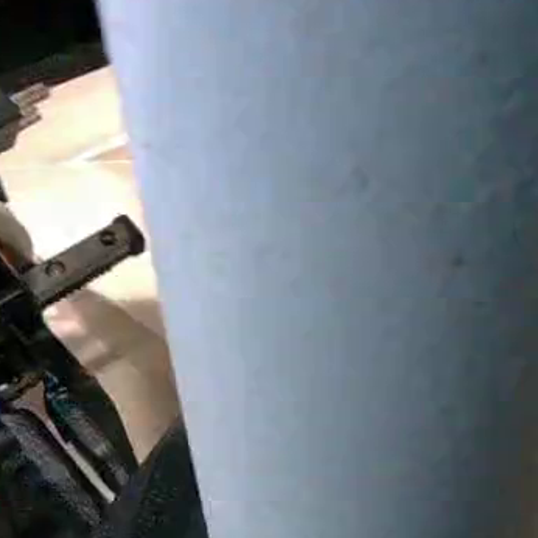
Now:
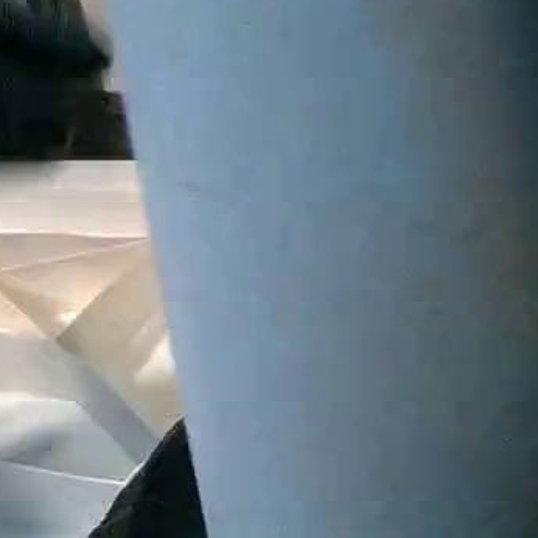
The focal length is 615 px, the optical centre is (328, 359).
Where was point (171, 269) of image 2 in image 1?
moved
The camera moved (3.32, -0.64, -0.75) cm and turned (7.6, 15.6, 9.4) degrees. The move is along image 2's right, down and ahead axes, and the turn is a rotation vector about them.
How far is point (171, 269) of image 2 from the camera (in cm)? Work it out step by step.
Same point in image 1: it moved, so can't triangulate
Depth ≈ 5.3 cm
